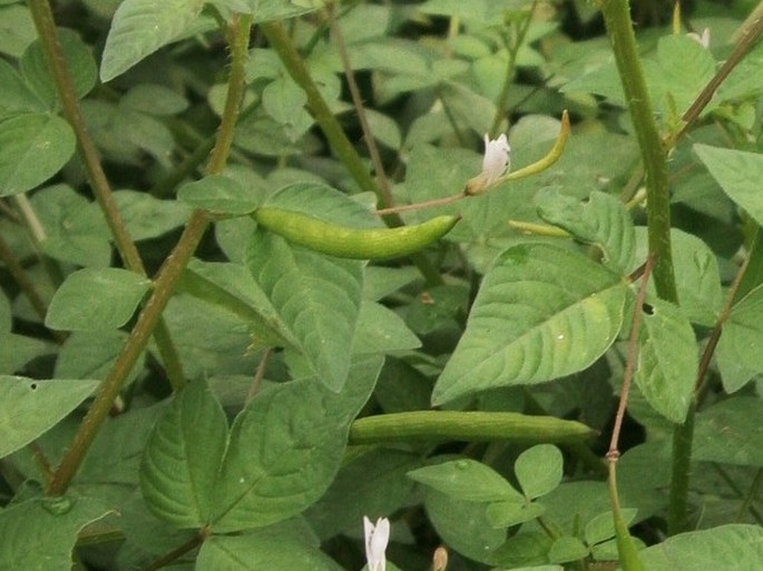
Is the green leaf seen at [535, 322]'s width bigger than 4 cm? Write 1 for yes and 0 for no.
Answer: 0
Distance of the elongated seed pod seen at [466, 426] relative to the white flower seen at [490, 165]? Tell me briefly.
Answer: I get 10.7 cm.
What's the camera depth reading for the elongated seed pod seen at [466, 426]? Tell me briefly.
Answer: Depth: 52.1 cm.
Among the white flower seen at [490, 165] and the elongated seed pod seen at [466, 426], which one is larger lengthwise? Tell me briefly.
Answer: That's the elongated seed pod.
open gripper how much for the white flower seen at [490, 165]? Tell me briefly.
Answer: That'd be about 0.6 cm.
If you measured the green leaf seen at [535, 322] with a tape, what would you get along its longest side? Tell me briefly.
Answer: Maybe 4.9 cm.
Looking at this photo, what's the depth of the white flower seen at [490, 165]? Tell me briefly.
Answer: 43.7 cm, roughly.
